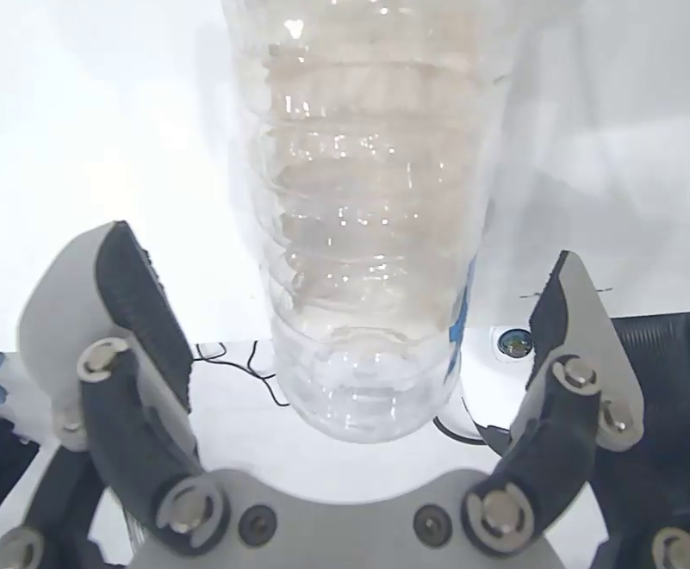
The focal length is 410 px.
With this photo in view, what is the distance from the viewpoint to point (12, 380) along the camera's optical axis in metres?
1.57

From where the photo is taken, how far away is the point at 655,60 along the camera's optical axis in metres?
0.11

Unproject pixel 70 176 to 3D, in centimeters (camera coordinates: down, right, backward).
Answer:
(-4.2, -10.8, -15.5)

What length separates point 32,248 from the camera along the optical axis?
185 mm

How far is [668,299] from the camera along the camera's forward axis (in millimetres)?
172

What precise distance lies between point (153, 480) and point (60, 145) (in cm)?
13.5

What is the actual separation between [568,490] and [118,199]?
0.17 metres

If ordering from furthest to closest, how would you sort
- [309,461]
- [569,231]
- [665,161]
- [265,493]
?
[309,461] → [569,231] → [665,161] → [265,493]

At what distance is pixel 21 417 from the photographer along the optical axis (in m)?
1.74

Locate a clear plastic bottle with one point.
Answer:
(366, 120)

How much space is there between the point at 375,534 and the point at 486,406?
2.369 feet

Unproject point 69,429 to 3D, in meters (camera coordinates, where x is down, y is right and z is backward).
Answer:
(0.029, -0.055, -0.084)

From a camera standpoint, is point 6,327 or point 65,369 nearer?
point 65,369

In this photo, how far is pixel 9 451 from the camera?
1686mm

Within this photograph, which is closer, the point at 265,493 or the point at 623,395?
the point at 265,493

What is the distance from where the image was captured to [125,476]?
71 mm

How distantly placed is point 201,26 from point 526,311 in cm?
16.9

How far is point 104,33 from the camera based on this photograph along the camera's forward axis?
117 mm
